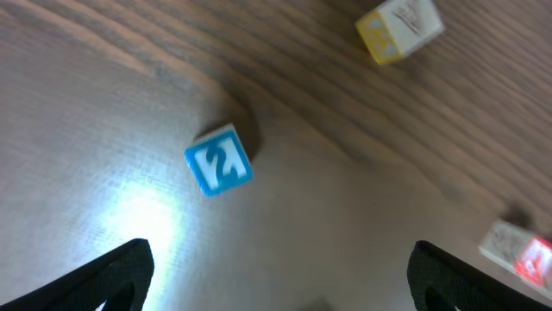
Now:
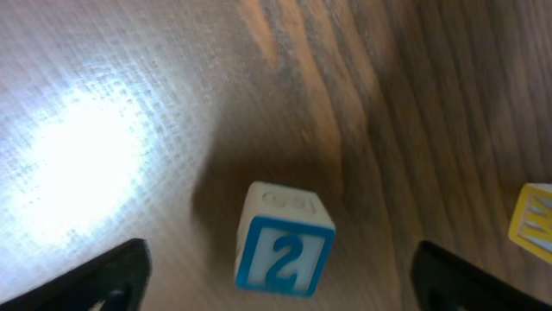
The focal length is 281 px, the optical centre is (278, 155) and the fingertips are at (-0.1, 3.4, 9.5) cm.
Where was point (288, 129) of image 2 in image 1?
[187, 102]
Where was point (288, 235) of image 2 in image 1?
[209, 149]
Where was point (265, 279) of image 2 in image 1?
[218, 182]
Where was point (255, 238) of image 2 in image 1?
[195, 163]
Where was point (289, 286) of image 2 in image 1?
[235, 177]
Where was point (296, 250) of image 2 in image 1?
[221, 154]
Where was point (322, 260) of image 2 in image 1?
[240, 150]
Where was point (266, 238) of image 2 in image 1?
[200, 159]
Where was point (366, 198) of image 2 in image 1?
[264, 104]
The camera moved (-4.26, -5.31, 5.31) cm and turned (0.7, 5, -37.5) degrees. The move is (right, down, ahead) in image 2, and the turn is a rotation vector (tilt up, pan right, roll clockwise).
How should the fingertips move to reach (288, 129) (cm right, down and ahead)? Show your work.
Same point in image 1: (187, 102)
Lens distortion: small
With the camera's turn undone = (187, 102) rotated by (-0.7, -5, 37.5) degrees = (213, 51)
Disparity in y = 51 − 129 = -78 px
Pixels from centre = 51 − 155 = -104 px
Depth = (focal length × move down − pixels from centre × move ahead) / disparity = (281 × (-5.31) − (-104) × 5.31) / (-78) = (-1492.11 − (-552.24)) / (-78) = -939.87 / (-78) = 12.0 cm
Right of the camera = (x − centre x) × depth / focal length = (288 − 278) × 12.0 / 281 = 0.4 cm
Down from the camera = (y − centre y) × depth / focal length = (129 − 155) × 12.0 / 281 = -1.1 cm
Offset = (right, down, depth) − fingertips = (0.4, -1.1, 12.0) − (-0.1, 3.4, 9.5) = (0.5, -4.5, 2.5) cm
Between the fingers? no
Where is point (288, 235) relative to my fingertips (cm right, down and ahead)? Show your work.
Same point in image 1: (209, 149)
Lens distortion: small
With the camera's turn undone = (209, 149) rotated by (-0.7, -5, 37.5) degrees = (202, 103)
Disparity in y = 103 − 235 = -132 px
Pixels from centre = 103 − 155 = -52 px
Depth = (focal length × move down − pixels from centre × move ahead) / disparity = (281 × (-5.31) − (-52) × 5.31) / (-132) = (-1492.11 − (-276.12)) / (-132) = -1215.99 / (-132) = 9.2 cm
Right of the camera = (x − centre x) × depth / focal length = (288 − 278) × 9.2 / 281 = 0.3 cm
Down from the camera = (y − centre y) × depth / focal length = (235 − 155) × 9.2 / 281 = 2.6 cm
Offset = (right, down, depth) − fingertips = (0.3, 2.6, 9.2) − (-0.1, 3.4, 9.5) = (0.4, -0.8, -0.3) cm
Between the fingers? yes
